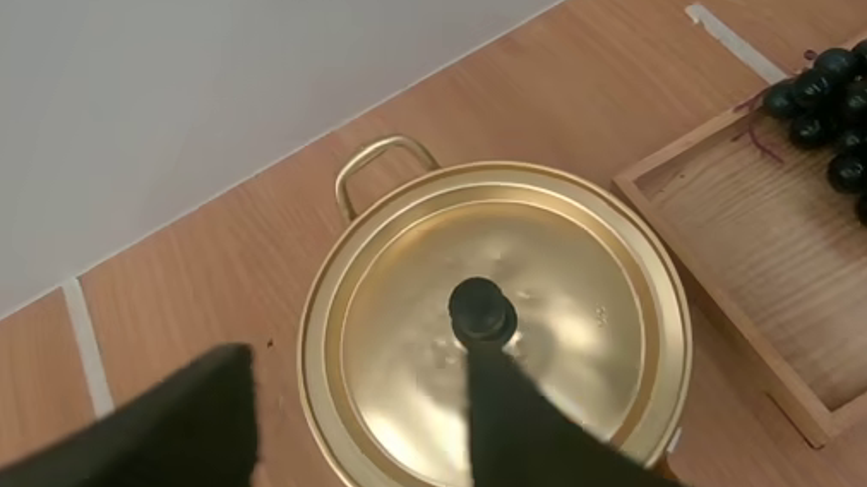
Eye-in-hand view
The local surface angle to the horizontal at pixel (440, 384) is 11°.
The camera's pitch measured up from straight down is 29°.
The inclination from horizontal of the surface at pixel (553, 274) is 10°.
